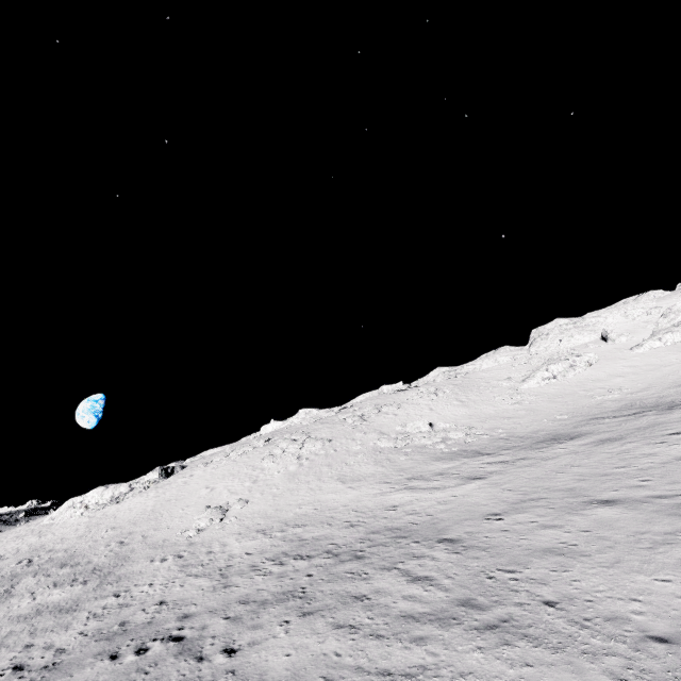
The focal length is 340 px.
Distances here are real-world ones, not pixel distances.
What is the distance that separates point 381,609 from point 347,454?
23110 mm

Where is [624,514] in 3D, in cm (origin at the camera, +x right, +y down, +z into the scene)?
(1051, 645, 1262)

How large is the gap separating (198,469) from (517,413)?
38.5 metres

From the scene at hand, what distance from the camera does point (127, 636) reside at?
43.7ft

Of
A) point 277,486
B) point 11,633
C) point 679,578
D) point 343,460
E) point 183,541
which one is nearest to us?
point 679,578

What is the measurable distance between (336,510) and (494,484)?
33.5 ft

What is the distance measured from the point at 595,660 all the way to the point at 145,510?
123 feet

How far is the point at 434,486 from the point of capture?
2205cm

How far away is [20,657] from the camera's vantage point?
1399cm

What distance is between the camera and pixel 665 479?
14.5 m

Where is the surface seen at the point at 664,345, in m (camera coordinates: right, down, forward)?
(42.08, 0.62, 44.22)

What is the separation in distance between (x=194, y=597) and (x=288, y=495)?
12996 millimetres

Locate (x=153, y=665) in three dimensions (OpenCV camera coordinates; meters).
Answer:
(-5.88, 10.23, 10.72)

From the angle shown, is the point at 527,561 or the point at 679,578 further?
the point at 527,561

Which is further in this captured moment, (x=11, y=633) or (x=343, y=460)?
(x=343, y=460)

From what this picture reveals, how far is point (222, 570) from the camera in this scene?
1773 cm

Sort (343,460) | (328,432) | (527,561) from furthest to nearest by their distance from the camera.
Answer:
(328,432) → (343,460) → (527,561)

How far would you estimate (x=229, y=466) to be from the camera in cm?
3962

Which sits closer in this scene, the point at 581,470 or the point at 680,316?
the point at 581,470

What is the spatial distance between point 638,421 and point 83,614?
36068 millimetres

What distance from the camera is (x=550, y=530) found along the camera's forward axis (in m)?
12.8

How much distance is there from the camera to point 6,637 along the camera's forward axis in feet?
53.0

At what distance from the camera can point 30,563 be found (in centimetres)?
2667
